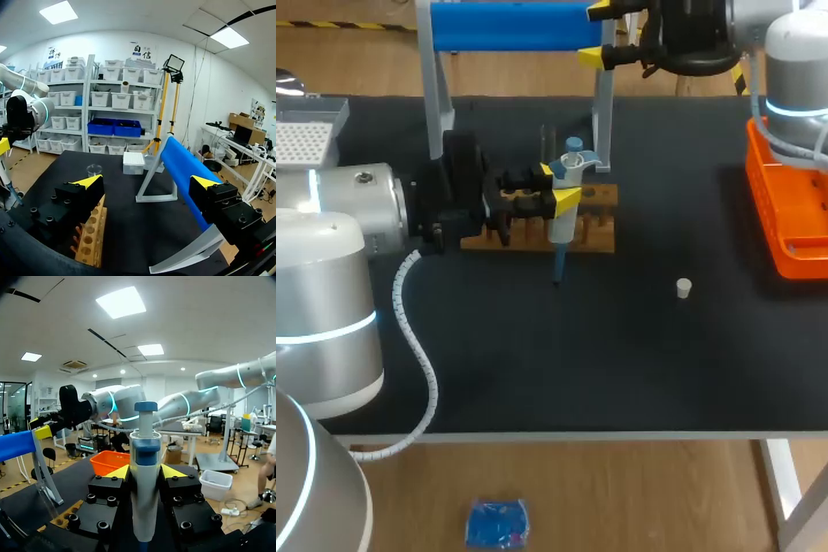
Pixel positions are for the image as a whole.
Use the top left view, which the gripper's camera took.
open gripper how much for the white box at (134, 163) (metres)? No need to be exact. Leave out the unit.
0.11
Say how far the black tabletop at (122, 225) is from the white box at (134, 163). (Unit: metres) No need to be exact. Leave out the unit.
0.31
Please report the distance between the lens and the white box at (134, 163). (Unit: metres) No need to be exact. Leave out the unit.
0.57
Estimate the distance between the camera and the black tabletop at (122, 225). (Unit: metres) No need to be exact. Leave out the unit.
0.30
